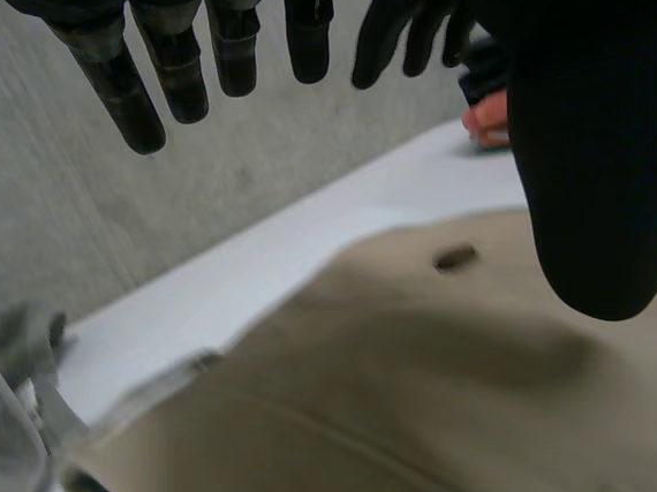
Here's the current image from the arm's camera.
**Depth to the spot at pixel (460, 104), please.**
Its depth is about 36.5 inches.

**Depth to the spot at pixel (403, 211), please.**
Its depth is about 19.4 inches.

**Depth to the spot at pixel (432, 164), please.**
Its depth is about 24.9 inches.

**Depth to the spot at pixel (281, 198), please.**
Its depth is about 28.2 inches.

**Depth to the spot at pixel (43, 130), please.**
Its depth is about 20.7 inches.

